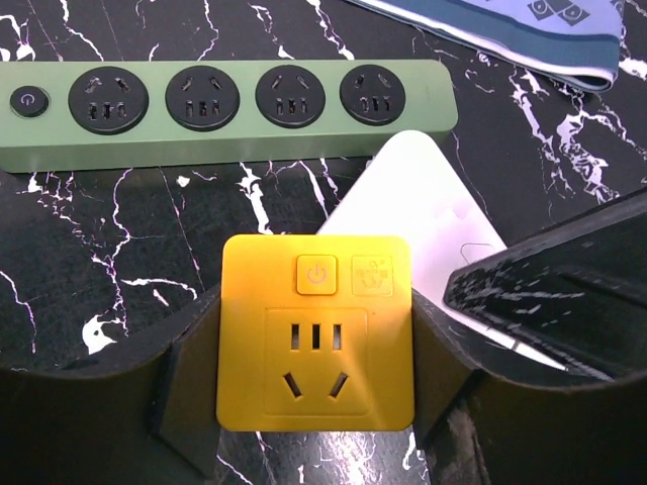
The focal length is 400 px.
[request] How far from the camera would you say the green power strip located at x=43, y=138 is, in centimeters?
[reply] 18.4 centimeters
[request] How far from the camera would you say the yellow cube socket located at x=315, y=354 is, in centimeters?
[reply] 11.6 centimeters
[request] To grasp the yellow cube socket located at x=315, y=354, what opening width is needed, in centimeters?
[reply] 5.7 centimeters
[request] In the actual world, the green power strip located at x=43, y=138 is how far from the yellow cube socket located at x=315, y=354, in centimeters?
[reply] 16.9 centimeters
